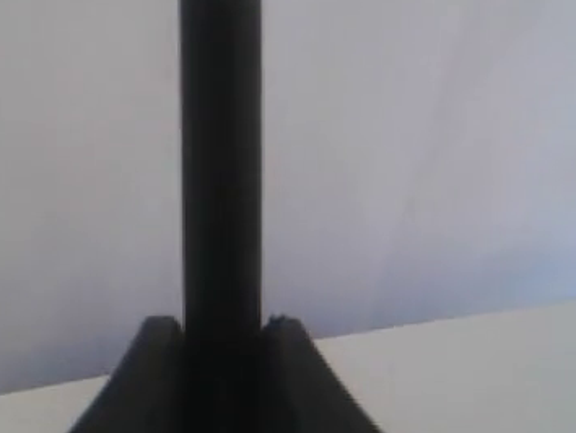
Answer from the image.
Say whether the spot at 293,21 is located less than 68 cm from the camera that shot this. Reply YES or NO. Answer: YES.
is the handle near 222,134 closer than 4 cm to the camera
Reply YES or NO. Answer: NO.
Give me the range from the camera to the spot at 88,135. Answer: 45.1 cm.
